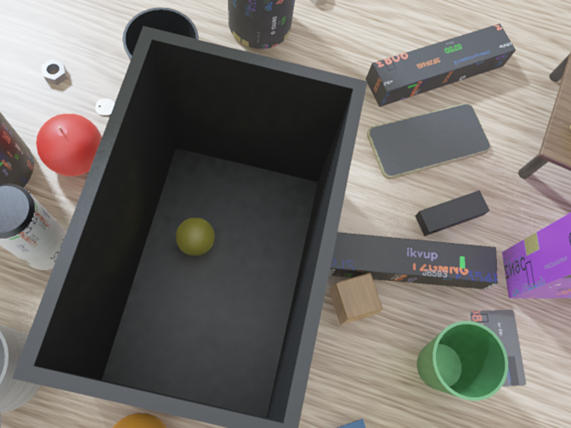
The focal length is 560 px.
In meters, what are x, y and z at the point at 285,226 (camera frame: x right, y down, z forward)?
(0.000, 0.015, 0.671)

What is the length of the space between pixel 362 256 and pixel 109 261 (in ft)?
0.89

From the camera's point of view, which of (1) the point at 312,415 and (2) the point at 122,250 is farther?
(1) the point at 312,415

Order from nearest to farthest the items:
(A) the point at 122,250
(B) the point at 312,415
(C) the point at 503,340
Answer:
(A) the point at 122,250, (B) the point at 312,415, (C) the point at 503,340

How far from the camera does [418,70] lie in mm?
714

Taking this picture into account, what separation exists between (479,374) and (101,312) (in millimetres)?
391

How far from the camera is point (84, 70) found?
0.72 m

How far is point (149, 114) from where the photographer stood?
53.7cm

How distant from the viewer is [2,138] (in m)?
0.58

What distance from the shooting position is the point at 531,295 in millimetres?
655

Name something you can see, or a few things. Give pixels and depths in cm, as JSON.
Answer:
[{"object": "can", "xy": [19, 225], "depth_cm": 51.2}, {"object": "box", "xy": [438, 64], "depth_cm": 72.0}, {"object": "block", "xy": [355, 299], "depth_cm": 61.0}]

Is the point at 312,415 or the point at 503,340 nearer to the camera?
the point at 312,415

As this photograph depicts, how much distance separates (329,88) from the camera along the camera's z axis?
496 mm

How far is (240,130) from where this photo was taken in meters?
0.61

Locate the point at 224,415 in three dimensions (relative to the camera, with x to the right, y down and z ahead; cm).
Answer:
(-4.2, 14.1, 39.4)

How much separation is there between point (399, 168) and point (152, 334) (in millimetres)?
354

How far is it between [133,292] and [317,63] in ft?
1.24

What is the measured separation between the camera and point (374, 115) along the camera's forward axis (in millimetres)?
734
